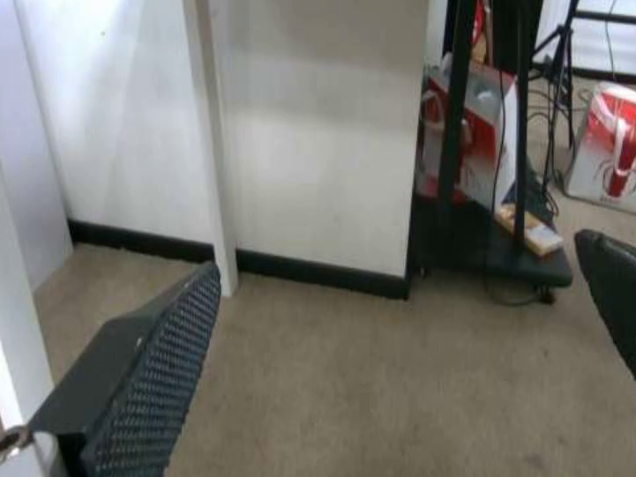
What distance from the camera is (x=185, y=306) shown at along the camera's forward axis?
101 millimetres

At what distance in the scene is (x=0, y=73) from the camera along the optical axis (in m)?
0.943

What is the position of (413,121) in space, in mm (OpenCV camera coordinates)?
(203, -183, 883)

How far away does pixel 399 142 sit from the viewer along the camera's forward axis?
90.7 centimetres

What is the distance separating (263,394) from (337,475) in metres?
0.201

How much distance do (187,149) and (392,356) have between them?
23.31 inches

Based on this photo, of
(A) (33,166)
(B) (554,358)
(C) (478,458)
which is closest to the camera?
(C) (478,458)

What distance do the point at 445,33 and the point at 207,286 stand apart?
1.377 metres

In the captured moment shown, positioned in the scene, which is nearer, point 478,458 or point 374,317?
point 478,458

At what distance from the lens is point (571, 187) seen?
1438 millimetres

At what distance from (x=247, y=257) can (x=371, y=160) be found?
37.4cm

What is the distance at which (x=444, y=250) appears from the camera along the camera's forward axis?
1.068 meters

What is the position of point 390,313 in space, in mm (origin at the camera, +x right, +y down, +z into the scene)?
(177, 136, 1016)

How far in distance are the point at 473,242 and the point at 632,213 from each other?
28.99 inches

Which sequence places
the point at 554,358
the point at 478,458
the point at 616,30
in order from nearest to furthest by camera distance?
1. the point at 478,458
2. the point at 554,358
3. the point at 616,30

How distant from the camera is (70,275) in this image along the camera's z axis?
112.3 cm

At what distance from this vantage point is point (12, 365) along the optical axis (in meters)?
0.537

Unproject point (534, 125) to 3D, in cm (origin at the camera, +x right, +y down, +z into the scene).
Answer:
(102.1, -39.6, 191.9)

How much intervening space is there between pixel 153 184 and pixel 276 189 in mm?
316

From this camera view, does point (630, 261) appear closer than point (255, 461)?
Yes

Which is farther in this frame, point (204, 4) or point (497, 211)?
point (497, 211)

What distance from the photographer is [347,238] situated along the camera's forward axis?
1.030 m

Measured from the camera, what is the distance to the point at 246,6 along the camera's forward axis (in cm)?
86.8
